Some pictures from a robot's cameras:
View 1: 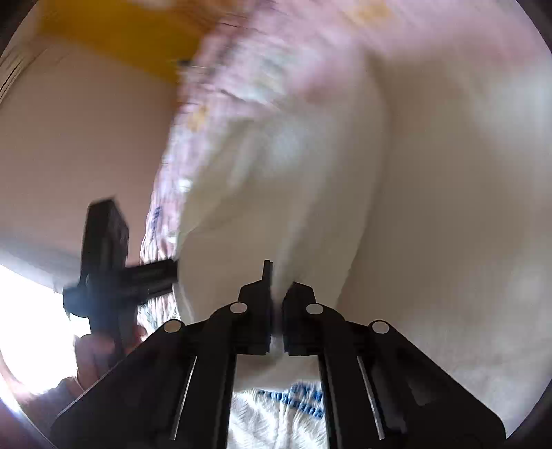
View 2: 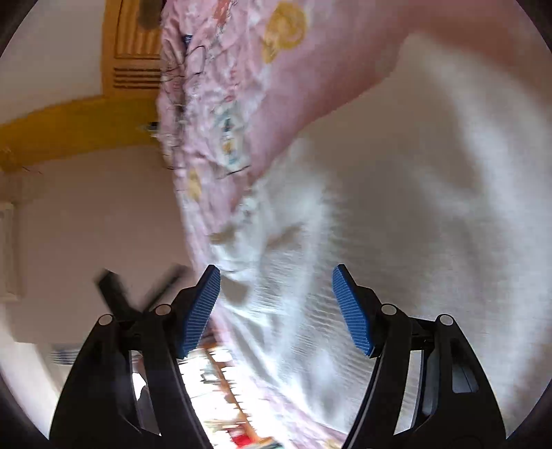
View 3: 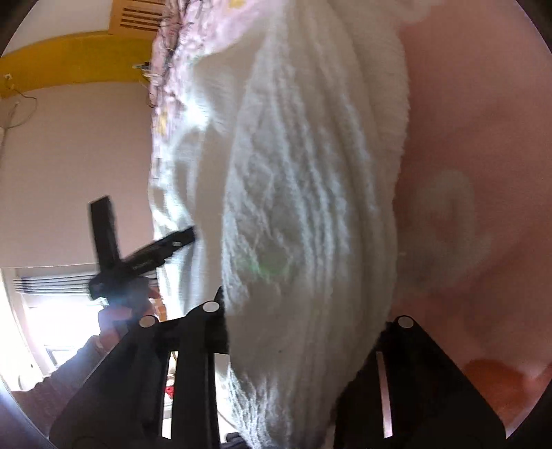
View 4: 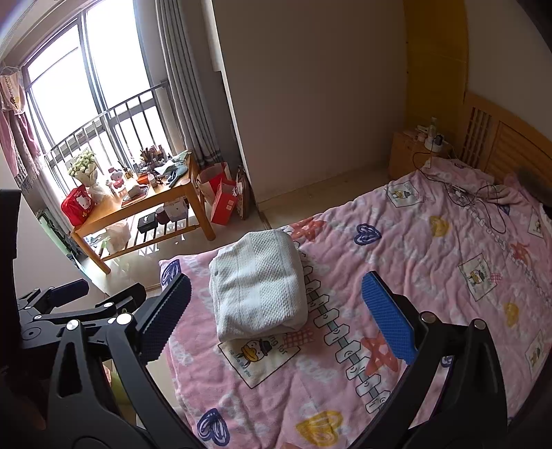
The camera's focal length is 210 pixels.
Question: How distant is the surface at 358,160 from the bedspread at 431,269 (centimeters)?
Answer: 135.9 cm

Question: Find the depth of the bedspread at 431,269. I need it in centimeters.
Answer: 60.4 cm

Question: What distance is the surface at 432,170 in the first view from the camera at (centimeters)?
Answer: 13.2 cm

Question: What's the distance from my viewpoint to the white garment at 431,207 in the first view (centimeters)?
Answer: 12.9 cm

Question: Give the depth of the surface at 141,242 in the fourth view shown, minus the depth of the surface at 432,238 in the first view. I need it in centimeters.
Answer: 129.6 cm

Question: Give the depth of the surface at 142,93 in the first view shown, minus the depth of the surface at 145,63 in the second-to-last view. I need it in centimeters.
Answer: 29.4 cm

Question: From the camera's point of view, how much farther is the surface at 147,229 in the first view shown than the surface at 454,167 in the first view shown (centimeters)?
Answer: 58.0 cm

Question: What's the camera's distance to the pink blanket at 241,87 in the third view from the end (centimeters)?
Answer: 38.5 cm

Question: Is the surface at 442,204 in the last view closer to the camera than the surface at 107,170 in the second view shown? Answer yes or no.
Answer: yes

